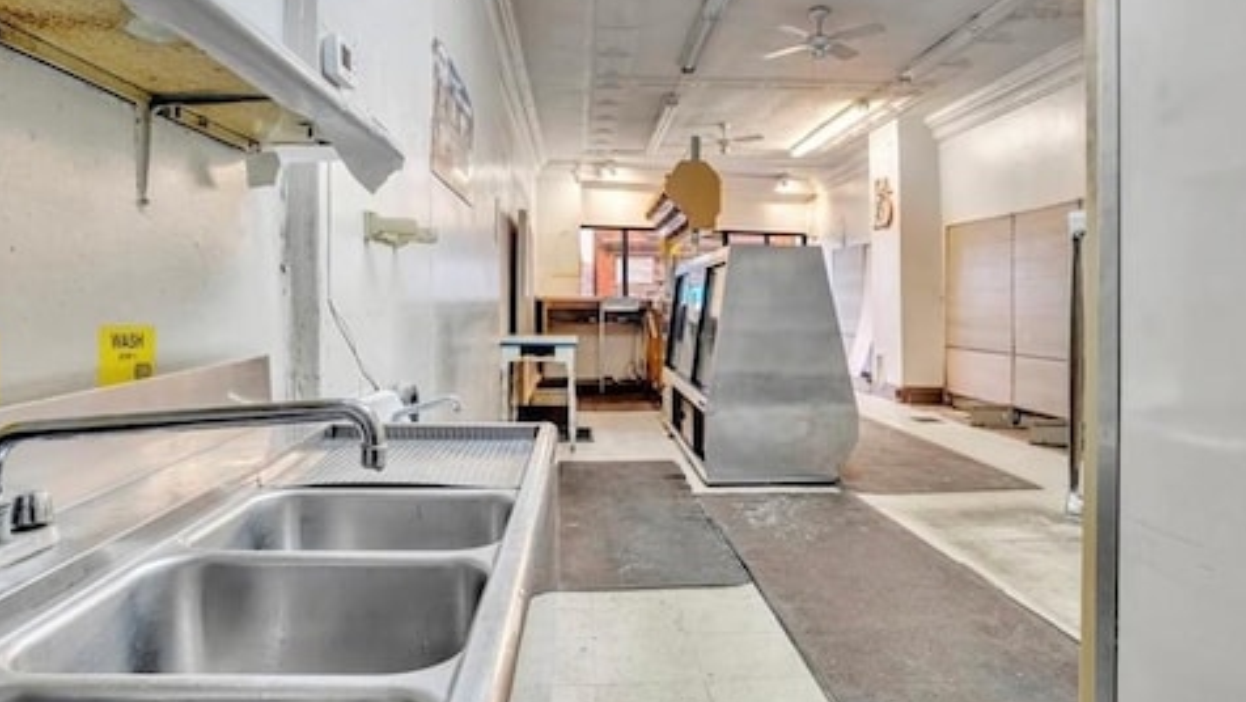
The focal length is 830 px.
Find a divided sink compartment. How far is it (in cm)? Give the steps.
Pixel: (265, 616)
Edges: (9, 658), (475, 606)
Apparent size = √((475 − 9)² + (658 − 606)²) = 469 px
Physical size ≈ 37.9 cm
Depth = focal length × physical size / apparent size = 830 × 37.9 / 469 = 67.1 cm
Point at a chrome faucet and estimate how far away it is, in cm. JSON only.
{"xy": [32, 512], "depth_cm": 60.5}
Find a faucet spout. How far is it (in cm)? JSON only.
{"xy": [142, 423], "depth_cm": 58.3}
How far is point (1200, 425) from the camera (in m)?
0.595
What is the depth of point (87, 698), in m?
0.487
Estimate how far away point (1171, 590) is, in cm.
61.5
